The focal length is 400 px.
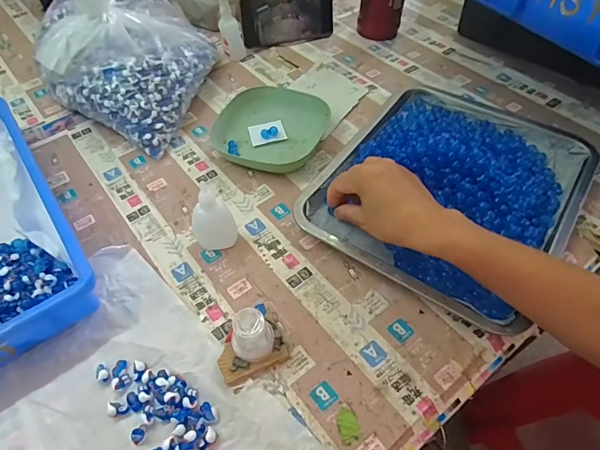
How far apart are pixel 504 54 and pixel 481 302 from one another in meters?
0.51

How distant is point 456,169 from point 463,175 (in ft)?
0.04

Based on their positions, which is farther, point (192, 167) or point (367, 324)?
point (192, 167)

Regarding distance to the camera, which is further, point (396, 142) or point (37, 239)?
point (396, 142)

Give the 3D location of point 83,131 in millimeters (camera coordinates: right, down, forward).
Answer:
(-312, -134, 573)

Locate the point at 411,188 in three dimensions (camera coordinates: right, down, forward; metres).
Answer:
(0.103, -0.034, 0.380)

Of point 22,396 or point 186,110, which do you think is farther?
point 186,110

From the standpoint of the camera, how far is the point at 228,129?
0.55 m

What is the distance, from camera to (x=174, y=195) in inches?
19.67

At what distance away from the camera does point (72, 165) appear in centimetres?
53.5

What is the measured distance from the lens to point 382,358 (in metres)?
0.37

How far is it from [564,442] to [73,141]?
1.12 metres

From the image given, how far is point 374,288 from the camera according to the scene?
41.8 centimetres

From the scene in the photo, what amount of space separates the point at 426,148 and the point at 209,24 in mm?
480

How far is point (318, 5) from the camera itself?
68.7 cm

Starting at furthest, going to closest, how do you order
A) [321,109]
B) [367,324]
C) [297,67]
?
[297,67] > [321,109] > [367,324]

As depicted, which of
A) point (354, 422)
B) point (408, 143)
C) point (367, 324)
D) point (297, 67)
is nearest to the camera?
point (354, 422)

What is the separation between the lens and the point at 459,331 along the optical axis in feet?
1.27

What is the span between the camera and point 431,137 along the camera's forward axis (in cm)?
49.6

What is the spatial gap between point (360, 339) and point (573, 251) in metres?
0.26

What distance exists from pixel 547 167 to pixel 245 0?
50.1 cm

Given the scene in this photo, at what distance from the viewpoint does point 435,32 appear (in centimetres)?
73.7

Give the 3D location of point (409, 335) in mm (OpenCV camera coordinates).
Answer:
(103, 105, 387)
